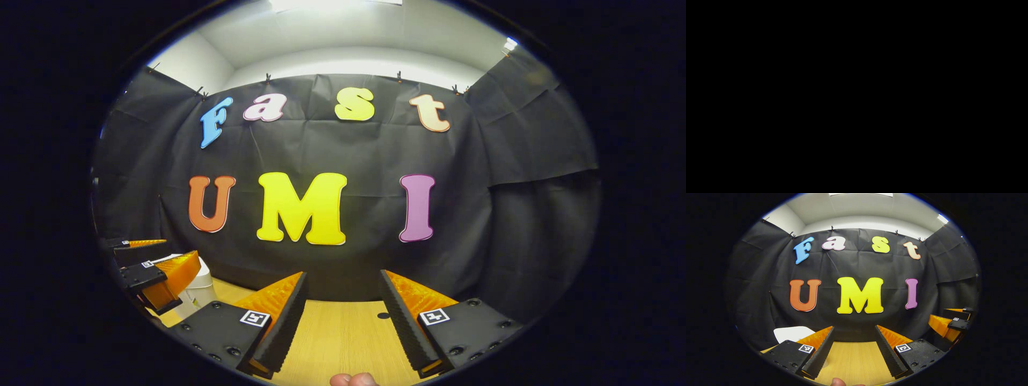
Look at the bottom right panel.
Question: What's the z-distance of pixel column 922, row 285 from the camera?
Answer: 621 millimetres from the camera.

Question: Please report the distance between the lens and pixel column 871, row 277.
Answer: Somewhere near 630 millimetres.

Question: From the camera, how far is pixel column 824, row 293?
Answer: The depth is 590 millimetres.

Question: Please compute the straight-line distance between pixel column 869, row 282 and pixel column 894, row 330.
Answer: Estimated: 493 millimetres.

